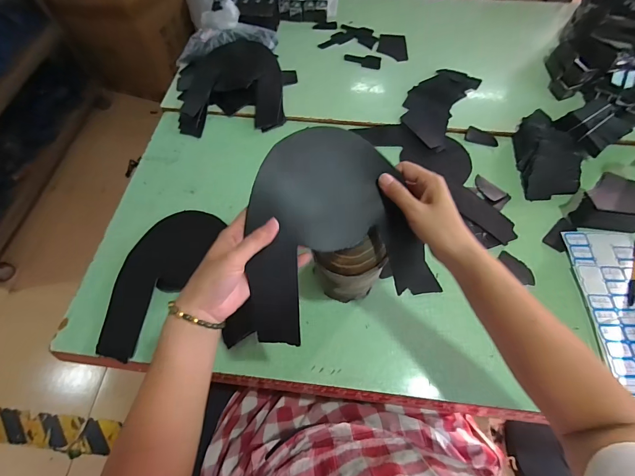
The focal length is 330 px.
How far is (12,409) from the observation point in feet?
3.653

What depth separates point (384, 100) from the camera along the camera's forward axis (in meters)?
0.735

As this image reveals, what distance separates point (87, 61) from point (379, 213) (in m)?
1.772

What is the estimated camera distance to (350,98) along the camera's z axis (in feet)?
2.439

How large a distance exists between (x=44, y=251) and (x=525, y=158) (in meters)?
1.793

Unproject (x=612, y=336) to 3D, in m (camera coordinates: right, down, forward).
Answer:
(0.445, 0.148, 0.495)

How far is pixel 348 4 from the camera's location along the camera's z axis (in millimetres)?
918

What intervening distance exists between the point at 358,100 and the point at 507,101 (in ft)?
1.076

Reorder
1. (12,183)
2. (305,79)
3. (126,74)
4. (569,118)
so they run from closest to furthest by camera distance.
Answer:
(569,118) < (305,79) < (12,183) < (126,74)

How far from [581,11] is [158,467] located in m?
1.150

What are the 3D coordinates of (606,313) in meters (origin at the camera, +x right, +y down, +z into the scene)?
(0.449, 0.117, 0.510)

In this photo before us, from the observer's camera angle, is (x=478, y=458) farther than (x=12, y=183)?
No

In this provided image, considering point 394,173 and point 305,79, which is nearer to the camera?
point 394,173

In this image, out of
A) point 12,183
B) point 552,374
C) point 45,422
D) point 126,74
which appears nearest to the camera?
point 552,374

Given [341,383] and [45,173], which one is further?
[45,173]

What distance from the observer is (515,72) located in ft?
2.510

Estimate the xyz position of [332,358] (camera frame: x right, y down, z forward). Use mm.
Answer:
(22, 182, 494)

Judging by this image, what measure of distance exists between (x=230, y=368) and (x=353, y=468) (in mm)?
232

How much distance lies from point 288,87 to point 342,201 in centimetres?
49.5

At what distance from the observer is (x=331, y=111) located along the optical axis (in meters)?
0.732

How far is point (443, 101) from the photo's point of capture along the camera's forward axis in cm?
70.8

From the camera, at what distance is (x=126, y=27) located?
1433 mm

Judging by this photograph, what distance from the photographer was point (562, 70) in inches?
28.16
